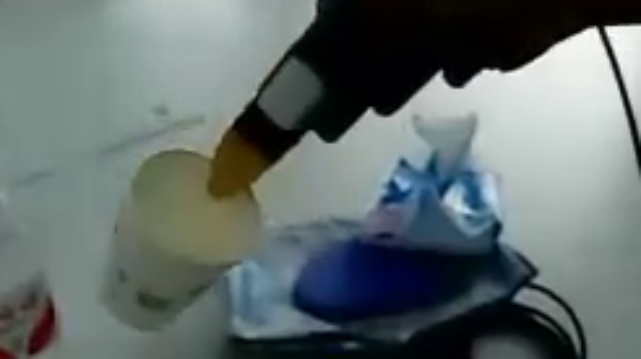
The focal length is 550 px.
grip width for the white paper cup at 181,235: 2 inches
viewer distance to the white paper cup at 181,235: 9 inches
